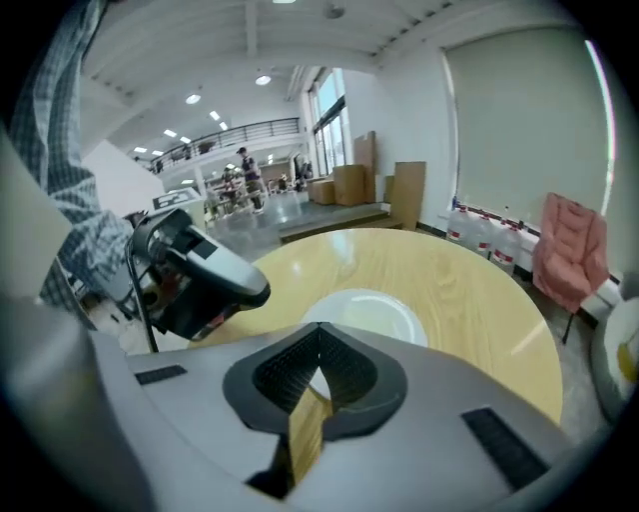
true distance pixel <349, 233> to pixel <450, 217> - 5.4 feet
true distance pixel <435, 136> to pixel <361, 144> - 4.3 feet
true distance pixel <289, 120> to pixel <431, 270> - 22.2 feet
farther from viewpoint pixel <450, 217> vs pixel <289, 120> - Pixel <289, 120>
camera proximity pixel <409, 328> vs pixel <435, 136> - Pixel <409, 328>
viewer distance to pixel <431, 270> - 0.8 feet
pixel <349, 233> camera distance - 1.4 feet
